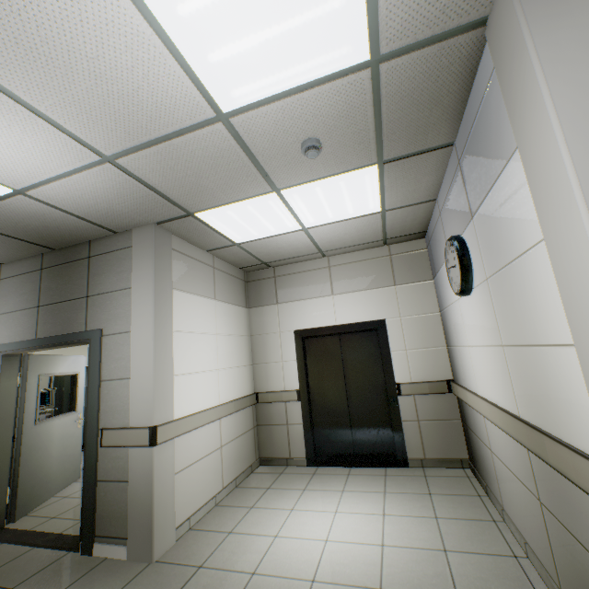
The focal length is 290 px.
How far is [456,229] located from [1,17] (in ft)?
10.8

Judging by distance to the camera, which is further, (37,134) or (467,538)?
(467,538)

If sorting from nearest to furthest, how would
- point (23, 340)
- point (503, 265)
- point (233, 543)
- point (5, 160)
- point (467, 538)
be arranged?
1. point (503, 265)
2. point (5, 160)
3. point (467, 538)
4. point (233, 543)
5. point (23, 340)

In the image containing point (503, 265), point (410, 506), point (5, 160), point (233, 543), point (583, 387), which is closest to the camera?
point (583, 387)

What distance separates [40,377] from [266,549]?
3.84 m

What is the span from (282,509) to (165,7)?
14.0 feet

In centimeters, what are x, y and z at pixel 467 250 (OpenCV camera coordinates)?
(149, -38, 255)

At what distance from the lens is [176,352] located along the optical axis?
338cm

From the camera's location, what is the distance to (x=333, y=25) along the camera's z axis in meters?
1.49

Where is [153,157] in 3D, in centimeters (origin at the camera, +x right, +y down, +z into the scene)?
(-110, -106, 229)

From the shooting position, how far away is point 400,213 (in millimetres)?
3688

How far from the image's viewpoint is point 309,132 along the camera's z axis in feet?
7.20

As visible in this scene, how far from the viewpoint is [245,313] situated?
17.0 feet

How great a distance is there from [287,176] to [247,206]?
0.65 m

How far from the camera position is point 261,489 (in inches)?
155

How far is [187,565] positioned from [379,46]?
13.4ft

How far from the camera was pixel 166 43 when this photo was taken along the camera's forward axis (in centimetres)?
151

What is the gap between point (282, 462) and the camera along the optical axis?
470 cm

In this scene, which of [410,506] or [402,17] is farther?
[410,506]

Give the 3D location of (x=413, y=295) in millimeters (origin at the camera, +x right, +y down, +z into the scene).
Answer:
(1834, 21, 4531)

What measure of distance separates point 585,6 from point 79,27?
220 cm

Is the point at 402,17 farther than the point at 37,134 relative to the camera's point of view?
No

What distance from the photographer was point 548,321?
1.48 m
